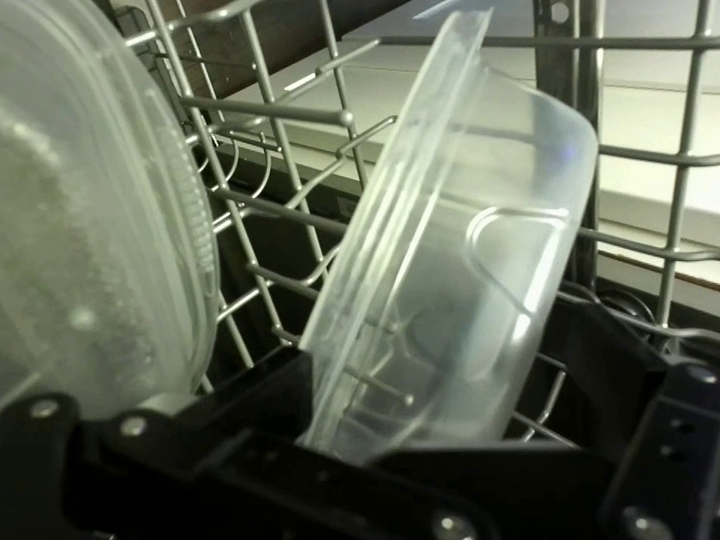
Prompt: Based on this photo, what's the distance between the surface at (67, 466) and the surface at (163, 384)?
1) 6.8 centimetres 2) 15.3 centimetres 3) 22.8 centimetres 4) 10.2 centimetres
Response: 1)

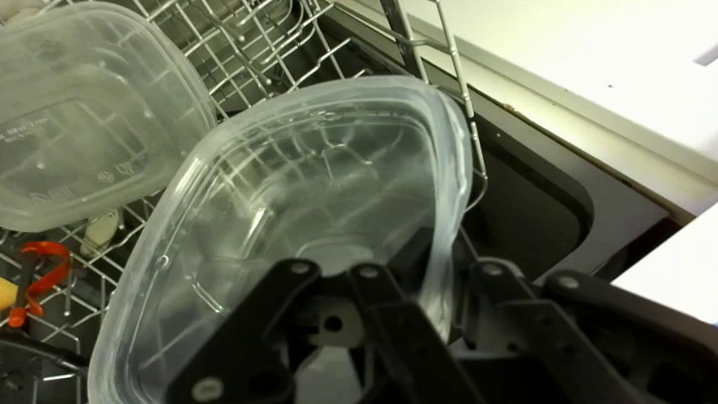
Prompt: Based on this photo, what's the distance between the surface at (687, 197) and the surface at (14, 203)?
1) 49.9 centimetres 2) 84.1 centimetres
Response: 1)

